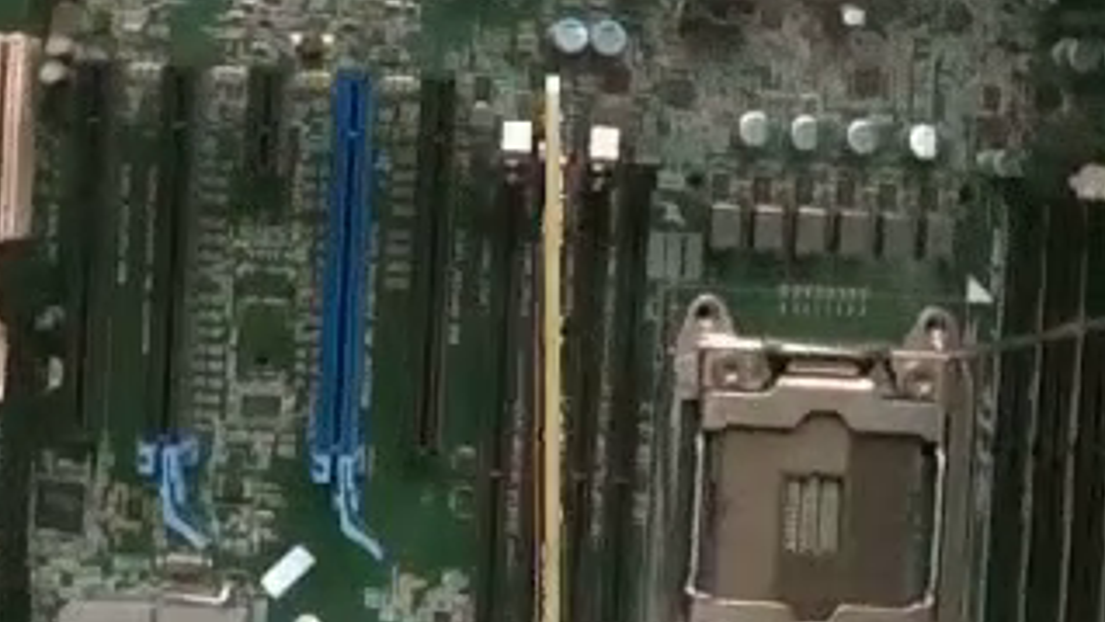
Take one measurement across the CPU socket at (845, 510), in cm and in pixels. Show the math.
Physical size ≈ 7.6 cm
Edges: (658, 502), (967, 516)
Size in pixels = √((967 - 658)² + (516 - 502)²) = 309 px
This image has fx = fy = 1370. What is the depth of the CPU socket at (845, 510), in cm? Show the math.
Depth = focal length · physical size / size in pixels = 1370 · 7.6 / 309 = 33.7 cm
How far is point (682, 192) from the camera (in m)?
0.334
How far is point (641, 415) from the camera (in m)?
0.332
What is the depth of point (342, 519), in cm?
31.7
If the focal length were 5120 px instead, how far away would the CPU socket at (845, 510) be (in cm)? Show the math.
Depth = focal length · physical size / size in pixels = 5120 · 7.6 / 309 = 125.9 cm
